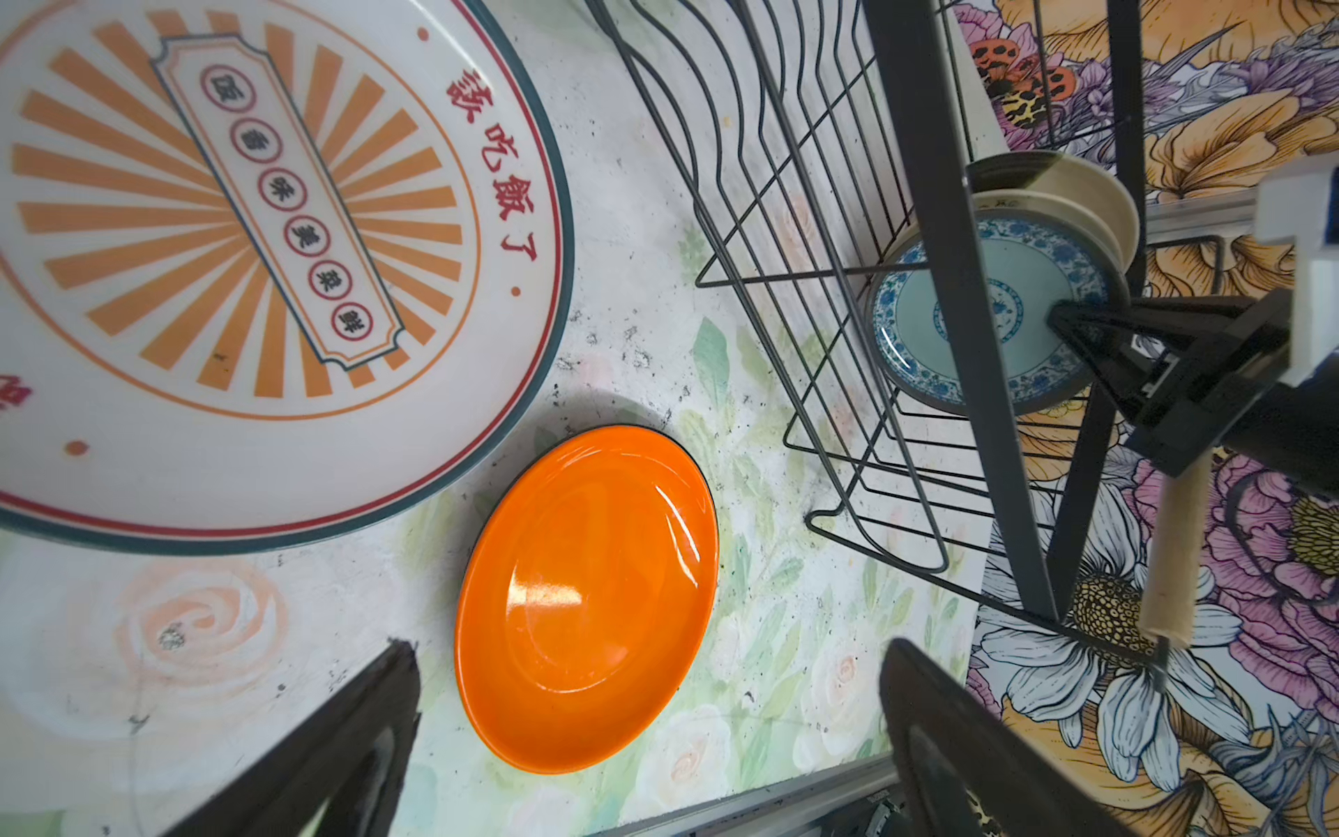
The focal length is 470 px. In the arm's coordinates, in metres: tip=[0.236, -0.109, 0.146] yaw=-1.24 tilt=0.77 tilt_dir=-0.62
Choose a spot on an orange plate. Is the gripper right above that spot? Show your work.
Orange plate: at (588, 594)
Where the gripper would land: (448, 518)
Gap right in the image: about 0.063 m
Gap up in the image: about -0.046 m
Image right, in the arm's axes = (cos(yaw), sin(yaw)) = (cos(-1.24), sin(-1.24)) = (0.325, -0.946)
Image up, in the arm's axes = (-sin(yaw), cos(yaw)) = (0.946, 0.325)
Move = gap right * image right + gap up * image up = 0.063 * (0.325, -0.946) + (-0.046) * (0.946, 0.325) = (-0.023, -0.075) m
Target = tip + move = (0.236, -0.109) + (-0.023, -0.075) = (0.213, -0.184) m
Length of the move = sqrt((-0.023)^2 + (-0.075)^2) = 0.078 m
Lined up (within 0.02 m)? 0.078 >= 0.02, so no
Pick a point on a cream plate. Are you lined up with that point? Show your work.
Cream plate: at (286, 222)
Where the gripper would land: (448, 518)
Gap right in the image: about -0.052 m
Gap up in the image: about 0.098 m
Image right, in the arm's axes = (cos(yaw), sin(yaw)) = (cos(-1.24), sin(-1.24)) = (0.325, -0.946)
Image up, in the arm's axes = (-sin(yaw), cos(yaw)) = (0.946, 0.325)
Move = gap right * image right + gap up * image up = -0.052 * (0.325, -0.946) + 0.098 * (0.946, 0.325) = (0.076, 0.081) m
Target = tip + move = (0.236, -0.109) + (0.076, 0.081) = (0.312, -0.028) m
Length of the move = sqrt(0.076^2 + 0.081^2) = 0.111 m
Lined up (within 0.02 m)? 0.111 >= 0.02, so no
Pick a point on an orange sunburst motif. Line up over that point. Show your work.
Orange sunburst motif: at (155, 283)
Where the gripper would land: (448, 518)
Gap right in the image: about -0.080 m
Gap up in the image: about 0.079 m
Image right, in the arm's axes = (cos(yaw), sin(yaw)) = (cos(-1.24), sin(-1.24)) = (0.325, -0.946)
Image up, in the arm's axes = (-sin(yaw), cos(yaw)) = (0.946, 0.325)
Move = gap right * image right + gap up * image up = -0.080 * (0.325, -0.946) + 0.079 * (0.946, 0.325) = (0.049, 0.101) m
Target = tip + move = (0.236, -0.109) + (0.049, 0.101) = (0.285, -0.008) m
Length of the move = sqrt(0.049^2 + 0.101^2) = 0.112 m
Lined up before the move (within 0.02 m)? 0.112 >= 0.02, so no
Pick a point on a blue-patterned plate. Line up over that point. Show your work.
Blue-patterned plate: at (1048, 266)
Where the gripper would land: (448, 518)
Gap right in the image: about 0.337 m
Gap up in the image: about 0.122 m
Image right, in the arm's axes = (cos(yaw), sin(yaw)) = (cos(-1.24), sin(-1.24)) = (0.325, -0.946)
Image up, in the arm's axes = (-sin(yaw), cos(yaw)) = (0.946, 0.325)
Move = gap right * image right + gap up * image up = 0.337 * (0.325, -0.946) + 0.122 * (0.946, 0.325) = (0.225, -0.279) m
Target = tip + move = (0.236, -0.109) + (0.225, -0.279) = (0.461, -0.388) m
Length of the move = sqrt(0.225^2 + (-0.279)^2) = 0.358 m
Lined up before the move (within 0.02 m)? 0.358 >= 0.02, so no
